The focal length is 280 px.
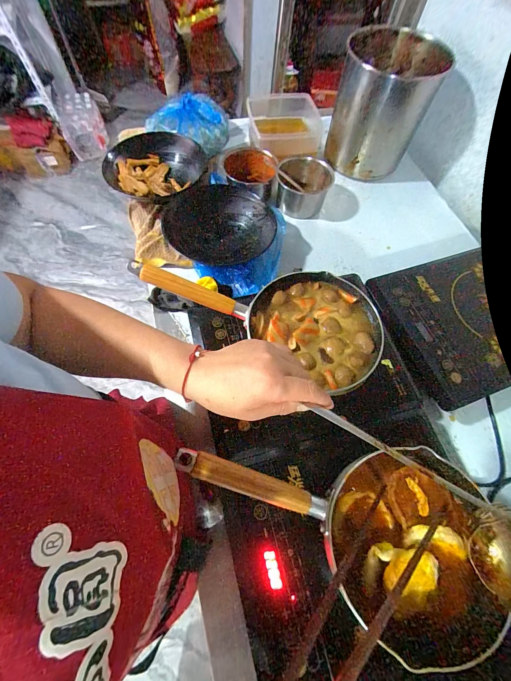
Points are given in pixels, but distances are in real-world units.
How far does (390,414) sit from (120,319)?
1.359ft

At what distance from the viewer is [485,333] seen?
51.3 centimetres

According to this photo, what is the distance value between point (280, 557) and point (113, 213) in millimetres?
2246

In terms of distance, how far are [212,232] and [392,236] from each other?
436 mm

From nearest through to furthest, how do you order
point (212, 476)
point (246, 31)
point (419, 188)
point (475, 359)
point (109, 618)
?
point (109, 618) → point (212, 476) → point (475, 359) → point (419, 188) → point (246, 31)

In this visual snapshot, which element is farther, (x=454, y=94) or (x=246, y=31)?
(x=246, y=31)

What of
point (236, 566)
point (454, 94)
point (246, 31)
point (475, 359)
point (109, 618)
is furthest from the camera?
point (246, 31)

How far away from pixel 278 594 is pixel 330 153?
0.960 meters

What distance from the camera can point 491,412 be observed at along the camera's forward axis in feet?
1.680

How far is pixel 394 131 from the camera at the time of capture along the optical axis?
65.3cm

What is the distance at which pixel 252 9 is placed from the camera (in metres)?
1.765

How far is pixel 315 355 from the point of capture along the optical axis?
0.418 m

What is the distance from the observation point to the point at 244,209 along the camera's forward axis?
0.634 metres

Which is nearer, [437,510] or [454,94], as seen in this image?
[437,510]

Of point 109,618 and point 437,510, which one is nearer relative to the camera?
point 109,618

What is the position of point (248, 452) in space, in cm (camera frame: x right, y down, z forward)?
(-1.0, 16.8, 42.3)

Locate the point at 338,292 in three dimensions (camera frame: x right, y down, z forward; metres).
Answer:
(0.136, -0.079, 0.464)

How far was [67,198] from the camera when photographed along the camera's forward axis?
211.6 centimetres

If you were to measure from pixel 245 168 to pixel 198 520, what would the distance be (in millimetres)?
771

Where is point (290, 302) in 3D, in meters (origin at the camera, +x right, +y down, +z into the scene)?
(0.057, -0.061, 0.454)

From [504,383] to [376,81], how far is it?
66.5 cm

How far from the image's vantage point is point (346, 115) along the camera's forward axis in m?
0.701

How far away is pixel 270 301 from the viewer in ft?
1.490
